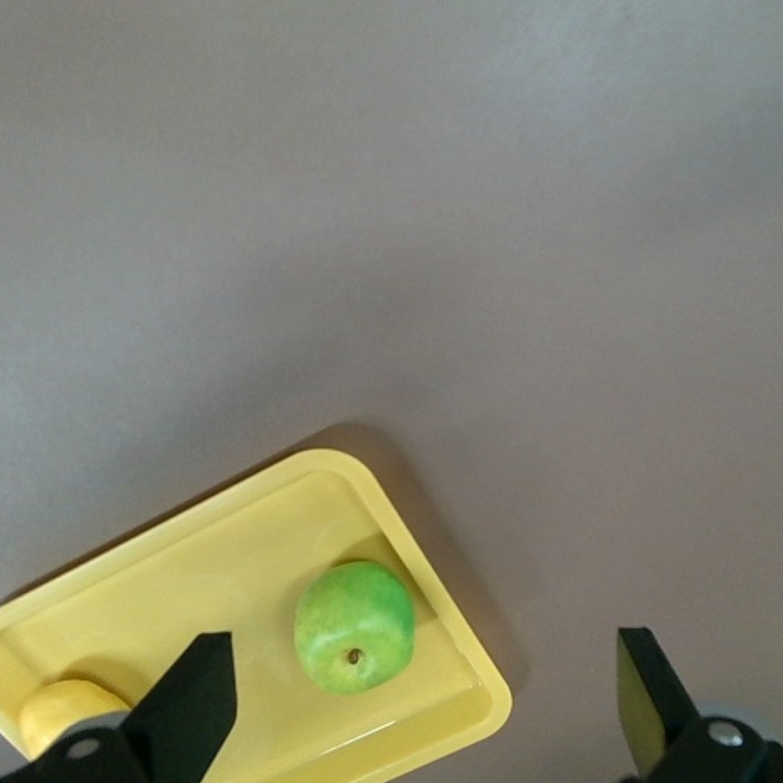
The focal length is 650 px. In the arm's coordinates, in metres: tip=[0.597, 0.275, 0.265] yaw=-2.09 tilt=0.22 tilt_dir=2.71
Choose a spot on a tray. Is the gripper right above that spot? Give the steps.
Tray: at (232, 563)
Spot straight below the gripper: (439, 361)
Offset right in the picture ≈ -0.147 m
Offset up in the picture ≈ -0.142 m
Picture right, in the arm's axes = (cos(yaw), sin(yaw)) = (cos(-2.09), sin(-2.09)) = (-0.496, -0.868)
Picture up, in the arm's axes = (-sin(yaw), cos(yaw)) = (0.868, -0.496)
Move = offset right × picture right + offset up × picture up = -0.147 × (-0.496, -0.868) + (-0.142) × (0.868, -0.496) = (-0.050, 0.198) m
New position = tip + move = (0.597, 0.275) + (-0.050, 0.198) = (0.547, 0.473) m
Length of the move = √((-0.050)² + 0.198²) = 0.204 m
Lined up (within 0.02 m)? 0.204 ≥ 0.02, so no
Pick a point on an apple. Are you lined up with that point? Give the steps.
Apple: at (355, 612)
Spot straight below the gripper: (439, 361)
Offset right in the picture ≈ -0.054 m
Offset up in the picture ≈ -0.140 m
Picture right, in the arm's axes = (cos(yaw), sin(yaw)) = (cos(-2.09), sin(-2.09)) = (-0.496, -0.868)
Picture up, in the arm's axes = (-sin(yaw), cos(yaw)) = (0.868, -0.496)
Move = offset right × picture right + offset up × picture up = -0.054 × (-0.496, -0.868) + (-0.140) × (0.868, -0.496) = (-0.095, 0.116) m
New position = tip + move = (0.597, 0.275) + (-0.095, 0.116) = (0.502, 0.391) m
Length of the move = √((-0.095)² + 0.116²) = 0.150 m
Lined up (within 0.02 m)? 0.150 ≥ 0.02, so no
